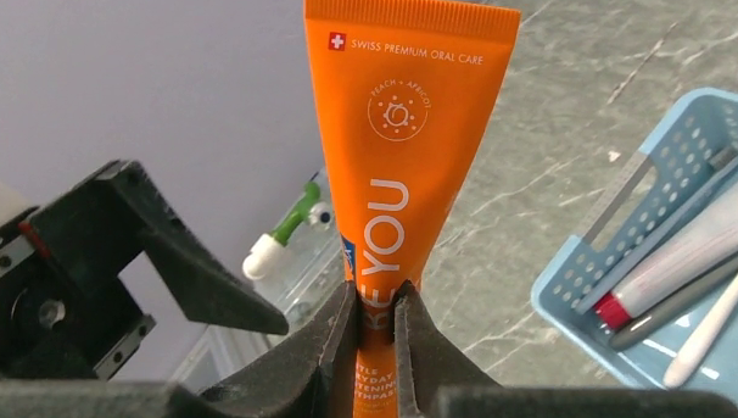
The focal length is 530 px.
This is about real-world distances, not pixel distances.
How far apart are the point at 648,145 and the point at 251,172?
539 millimetres

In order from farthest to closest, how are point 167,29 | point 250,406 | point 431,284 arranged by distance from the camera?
point 167,29, point 431,284, point 250,406

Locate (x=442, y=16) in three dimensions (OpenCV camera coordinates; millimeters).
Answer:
(15, -40, 111)

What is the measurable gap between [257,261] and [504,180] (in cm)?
32.5

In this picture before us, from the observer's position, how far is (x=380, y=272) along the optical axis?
0.13m

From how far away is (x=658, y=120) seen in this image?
0.49m

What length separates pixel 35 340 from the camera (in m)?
0.26

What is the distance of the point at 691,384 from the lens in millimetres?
367

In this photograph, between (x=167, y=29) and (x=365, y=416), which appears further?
(x=167, y=29)

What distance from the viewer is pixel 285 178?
0.80 meters

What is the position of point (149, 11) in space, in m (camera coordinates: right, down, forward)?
(-0.253, -0.227, 0.629)

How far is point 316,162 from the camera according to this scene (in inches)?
31.94

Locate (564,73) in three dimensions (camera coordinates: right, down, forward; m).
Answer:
(0.222, -0.153, 0.591)

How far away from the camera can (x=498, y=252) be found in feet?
1.77

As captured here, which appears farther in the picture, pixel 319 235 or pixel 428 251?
pixel 319 235

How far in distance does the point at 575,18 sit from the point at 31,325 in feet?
2.00

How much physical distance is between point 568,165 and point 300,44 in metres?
0.39

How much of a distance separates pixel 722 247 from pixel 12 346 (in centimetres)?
45.4

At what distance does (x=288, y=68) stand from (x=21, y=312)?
0.53 meters

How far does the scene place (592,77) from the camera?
0.56 meters

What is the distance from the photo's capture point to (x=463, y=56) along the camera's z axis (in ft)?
0.37

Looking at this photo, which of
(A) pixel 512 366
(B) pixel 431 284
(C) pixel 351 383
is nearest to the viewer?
(C) pixel 351 383

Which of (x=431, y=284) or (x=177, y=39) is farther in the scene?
(x=177, y=39)
